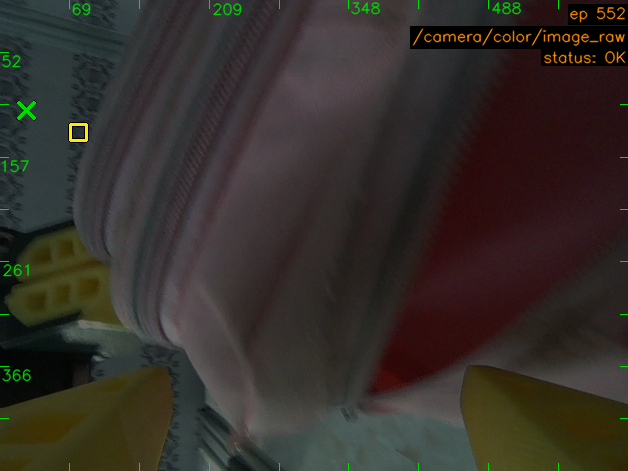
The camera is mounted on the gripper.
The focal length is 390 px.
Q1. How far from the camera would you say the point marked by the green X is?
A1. 682 millimeters

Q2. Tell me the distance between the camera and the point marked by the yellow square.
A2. 723 millimeters

